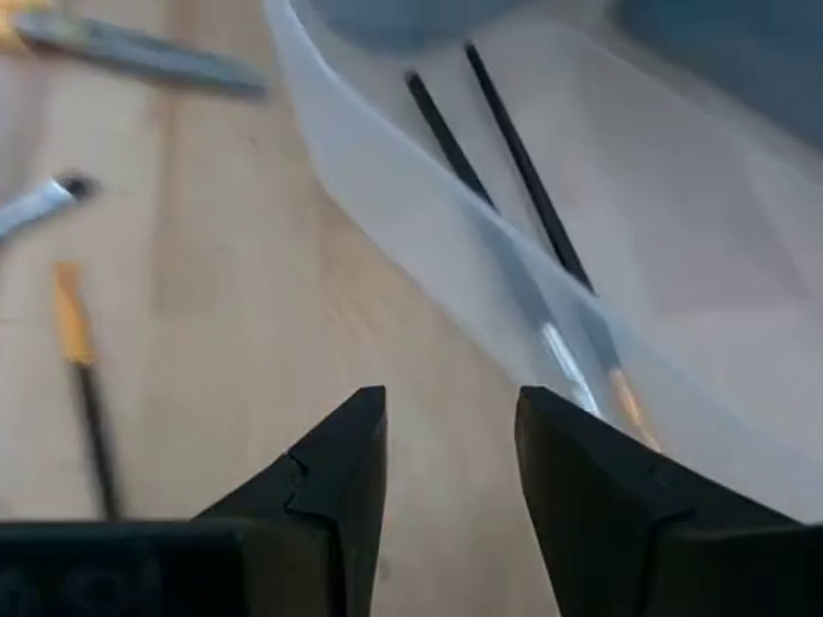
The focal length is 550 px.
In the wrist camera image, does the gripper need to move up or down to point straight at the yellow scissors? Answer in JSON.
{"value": "up"}
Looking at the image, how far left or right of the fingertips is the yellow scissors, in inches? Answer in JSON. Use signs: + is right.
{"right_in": -5.2}
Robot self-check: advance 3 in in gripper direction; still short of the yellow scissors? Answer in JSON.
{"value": true}
